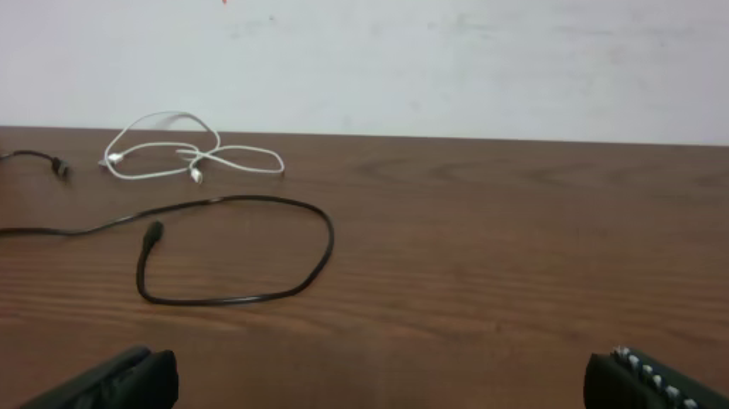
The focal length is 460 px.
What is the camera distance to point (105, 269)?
380mm

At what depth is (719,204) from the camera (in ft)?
1.530

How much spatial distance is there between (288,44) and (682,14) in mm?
467

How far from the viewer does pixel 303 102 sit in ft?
1.967

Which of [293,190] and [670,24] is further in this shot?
[670,24]

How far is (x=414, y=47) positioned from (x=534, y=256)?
29.9cm

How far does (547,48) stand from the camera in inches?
21.48

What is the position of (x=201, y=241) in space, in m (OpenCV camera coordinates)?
(-0.144, 0.033, 0.412)

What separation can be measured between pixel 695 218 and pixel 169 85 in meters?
0.626

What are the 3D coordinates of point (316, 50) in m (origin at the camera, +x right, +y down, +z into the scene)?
(-0.058, -0.188, 0.565)

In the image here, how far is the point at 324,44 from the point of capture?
56.1cm

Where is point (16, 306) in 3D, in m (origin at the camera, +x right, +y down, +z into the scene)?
(-0.255, 0.075, 0.345)

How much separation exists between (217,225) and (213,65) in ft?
0.818

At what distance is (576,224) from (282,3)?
407 mm

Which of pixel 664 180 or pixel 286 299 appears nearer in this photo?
pixel 286 299

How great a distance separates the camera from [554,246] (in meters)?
0.404

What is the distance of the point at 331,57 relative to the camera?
1.862ft

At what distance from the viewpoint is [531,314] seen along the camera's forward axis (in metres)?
0.332

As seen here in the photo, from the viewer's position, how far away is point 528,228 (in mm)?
428

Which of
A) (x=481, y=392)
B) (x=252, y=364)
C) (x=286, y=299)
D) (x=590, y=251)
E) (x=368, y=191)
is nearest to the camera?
(x=481, y=392)

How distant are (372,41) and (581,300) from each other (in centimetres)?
37.6

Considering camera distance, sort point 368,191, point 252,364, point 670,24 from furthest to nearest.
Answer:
1. point 670,24
2. point 368,191
3. point 252,364

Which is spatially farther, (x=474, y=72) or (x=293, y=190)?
(x=474, y=72)
